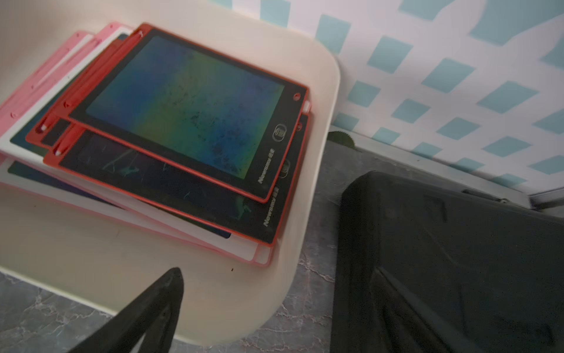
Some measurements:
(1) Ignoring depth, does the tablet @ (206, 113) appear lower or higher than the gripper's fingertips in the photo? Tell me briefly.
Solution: In the photo, the tablet @ (206, 113) appears higher than the gripper's fingertips.
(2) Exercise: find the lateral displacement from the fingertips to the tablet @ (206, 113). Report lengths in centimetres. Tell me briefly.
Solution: Something like 7.8 cm to the left.
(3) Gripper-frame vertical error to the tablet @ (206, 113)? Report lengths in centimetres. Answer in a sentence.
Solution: Shift 4.6 cm up.
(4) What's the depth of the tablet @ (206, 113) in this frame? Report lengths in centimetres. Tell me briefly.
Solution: 21.0 cm from the camera.
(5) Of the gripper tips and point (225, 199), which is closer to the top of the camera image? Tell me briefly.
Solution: Point (225, 199) is closer to the top edge than the gripper tips.
